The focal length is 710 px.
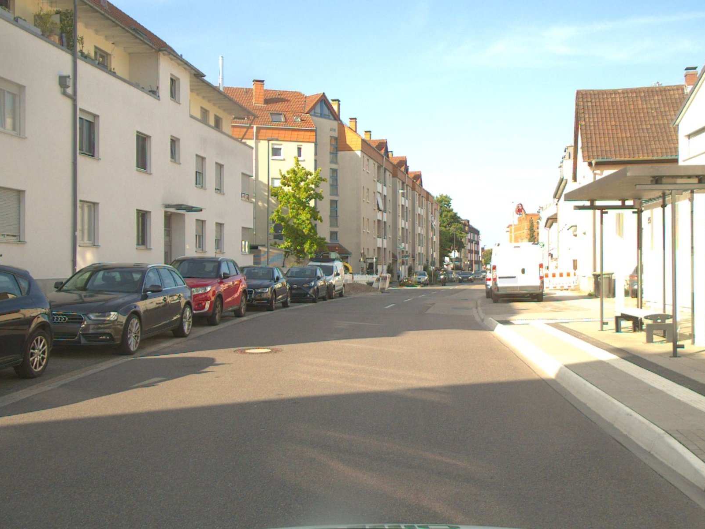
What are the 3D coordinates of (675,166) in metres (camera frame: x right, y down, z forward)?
(4.49, -1.29, 9.80)

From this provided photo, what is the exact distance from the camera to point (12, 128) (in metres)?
19.5

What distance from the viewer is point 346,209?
66445 millimetres

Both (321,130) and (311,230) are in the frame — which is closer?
(311,230)

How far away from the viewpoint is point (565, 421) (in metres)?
6.91

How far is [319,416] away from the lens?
286 inches

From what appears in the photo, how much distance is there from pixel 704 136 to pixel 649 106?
1636 centimetres

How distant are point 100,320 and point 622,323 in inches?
369

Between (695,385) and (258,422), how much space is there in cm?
478

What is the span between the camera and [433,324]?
1813 centimetres

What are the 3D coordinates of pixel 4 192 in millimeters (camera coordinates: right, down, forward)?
(-9282, -1835, 19150)

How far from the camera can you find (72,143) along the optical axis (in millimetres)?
22004

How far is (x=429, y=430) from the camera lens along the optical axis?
649 cm

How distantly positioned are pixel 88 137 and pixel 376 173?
54646 millimetres

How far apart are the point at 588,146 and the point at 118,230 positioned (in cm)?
2176

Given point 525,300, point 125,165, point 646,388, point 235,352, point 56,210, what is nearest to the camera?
point 646,388

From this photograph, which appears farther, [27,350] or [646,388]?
[27,350]

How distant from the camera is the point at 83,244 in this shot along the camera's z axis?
75.1 ft

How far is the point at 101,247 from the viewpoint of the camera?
931 inches

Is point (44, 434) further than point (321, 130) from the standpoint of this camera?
No

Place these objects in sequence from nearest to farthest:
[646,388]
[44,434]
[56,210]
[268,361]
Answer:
1. [44,434]
2. [646,388]
3. [268,361]
4. [56,210]

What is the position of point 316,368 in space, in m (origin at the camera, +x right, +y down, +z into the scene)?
(-0.52, 1.42, 10.19)

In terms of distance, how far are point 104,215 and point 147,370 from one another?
1492 cm
